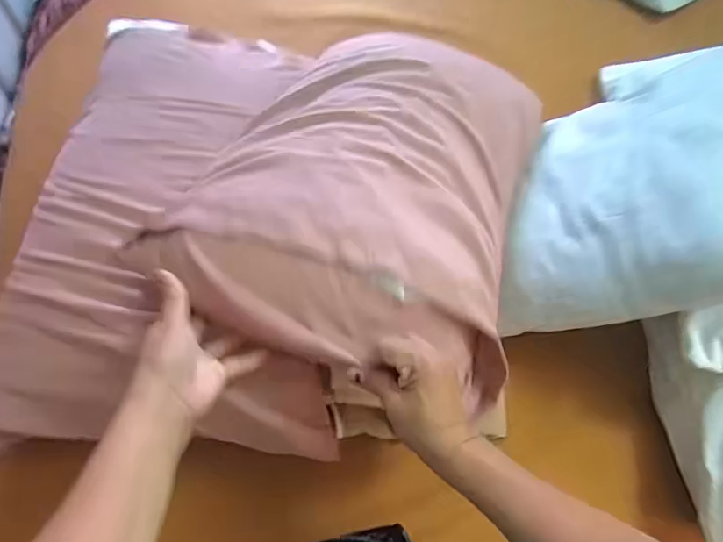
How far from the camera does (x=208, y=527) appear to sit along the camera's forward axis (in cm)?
50.7

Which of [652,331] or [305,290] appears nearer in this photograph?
[305,290]

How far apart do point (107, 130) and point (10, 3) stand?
0.594 meters

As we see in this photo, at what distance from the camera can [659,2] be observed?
1.100 metres

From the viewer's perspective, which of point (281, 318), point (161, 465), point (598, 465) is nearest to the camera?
point (161, 465)

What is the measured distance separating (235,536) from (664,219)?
58.8cm

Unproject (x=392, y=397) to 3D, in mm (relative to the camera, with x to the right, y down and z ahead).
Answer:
(27, 108, 429)

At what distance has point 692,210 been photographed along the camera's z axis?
556 millimetres

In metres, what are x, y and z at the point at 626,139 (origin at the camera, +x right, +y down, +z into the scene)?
(0.344, -0.170, 0.650)

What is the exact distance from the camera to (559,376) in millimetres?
686

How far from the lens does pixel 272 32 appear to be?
1.238m

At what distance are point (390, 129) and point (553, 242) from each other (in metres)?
0.264

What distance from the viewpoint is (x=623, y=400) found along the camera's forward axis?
677mm

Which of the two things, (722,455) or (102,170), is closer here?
(722,455)

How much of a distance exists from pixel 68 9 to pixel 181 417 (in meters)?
1.049

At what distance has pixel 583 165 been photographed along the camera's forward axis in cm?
68.2

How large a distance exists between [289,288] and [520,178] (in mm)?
434

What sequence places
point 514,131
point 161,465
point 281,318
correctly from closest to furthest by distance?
point 161,465
point 281,318
point 514,131

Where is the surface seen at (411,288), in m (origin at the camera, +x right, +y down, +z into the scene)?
(0.050, 0.018, 0.506)

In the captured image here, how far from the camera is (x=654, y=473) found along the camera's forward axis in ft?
2.161

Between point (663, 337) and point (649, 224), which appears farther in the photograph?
point (663, 337)

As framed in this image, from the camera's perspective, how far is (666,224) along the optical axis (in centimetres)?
57.2

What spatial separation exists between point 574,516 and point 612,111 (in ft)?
1.989
